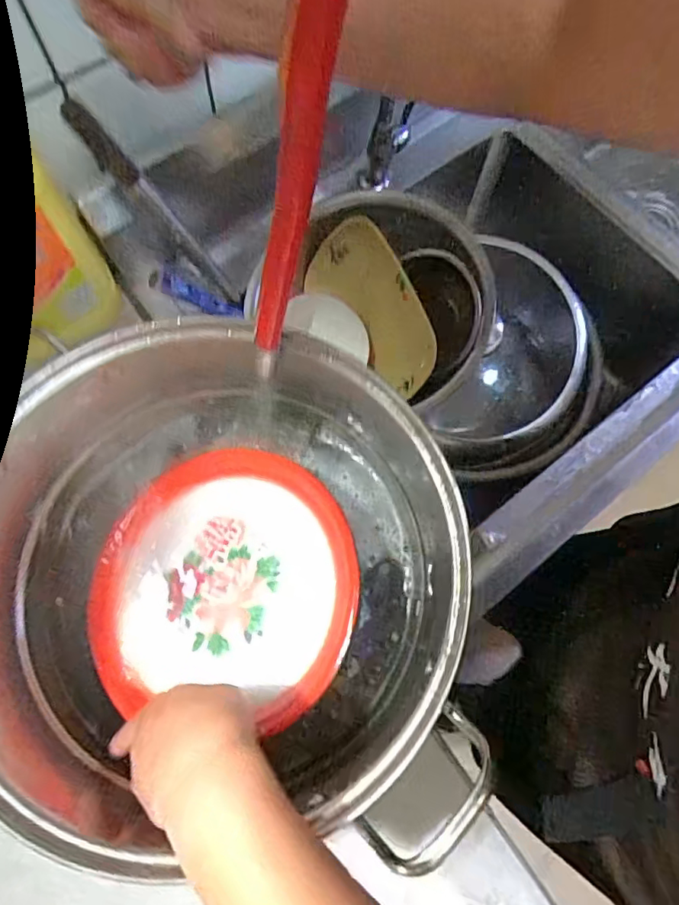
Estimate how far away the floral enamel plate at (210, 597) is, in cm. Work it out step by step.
Edge pixels: (261, 449), (261, 736)
True size parallel to the image plane ≈ 24.7 cm
Size in the image = 736 − 449 = 287 px
Focal length ≈ 550 px
Depth = focal length × true size ÷ size in the image = 550 × 24.7 ÷ 287 = 47.3 cm
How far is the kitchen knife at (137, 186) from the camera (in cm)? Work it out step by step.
Edge pixels: (65, 96), (231, 302)
True size parallel to the image plane ≈ 27.4 cm
Size in the image = √((231 − 65)² + (302 − 96)²) = 265 px
Depth = focal length × true size ÷ size in the image = 550 × 27.4 ÷ 265 = 56.9 cm
